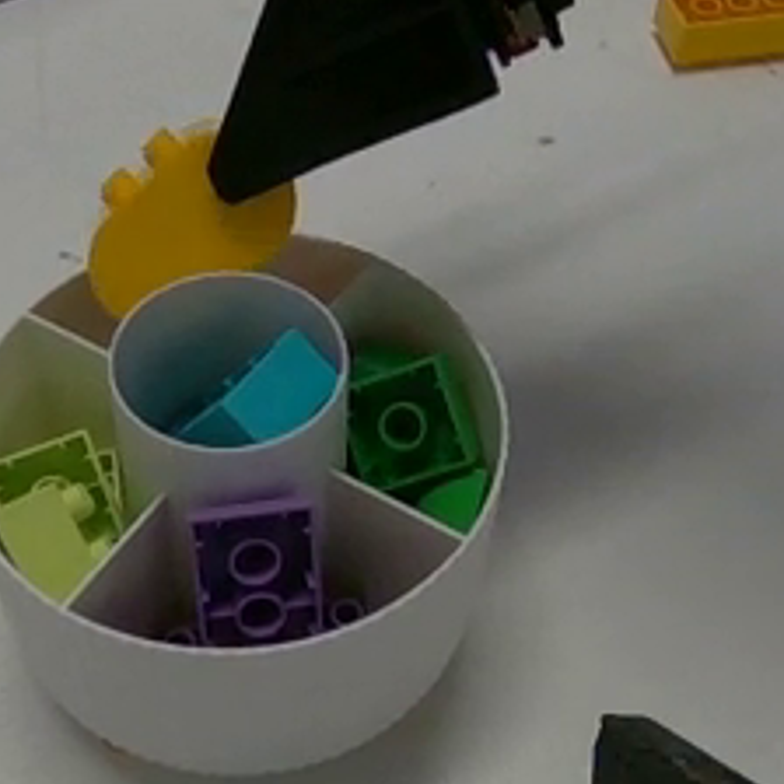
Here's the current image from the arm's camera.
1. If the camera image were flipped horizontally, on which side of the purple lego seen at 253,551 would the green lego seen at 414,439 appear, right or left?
Left.
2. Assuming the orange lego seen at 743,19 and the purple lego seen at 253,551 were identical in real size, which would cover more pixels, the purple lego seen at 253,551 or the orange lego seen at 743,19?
The purple lego.
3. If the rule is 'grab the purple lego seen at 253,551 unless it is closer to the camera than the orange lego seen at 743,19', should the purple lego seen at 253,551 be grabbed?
No.
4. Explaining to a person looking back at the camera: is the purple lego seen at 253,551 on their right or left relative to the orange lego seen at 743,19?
Right.
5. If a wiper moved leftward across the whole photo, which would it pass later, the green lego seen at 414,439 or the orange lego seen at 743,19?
The green lego.
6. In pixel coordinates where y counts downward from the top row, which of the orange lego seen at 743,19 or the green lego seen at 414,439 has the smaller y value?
The orange lego.
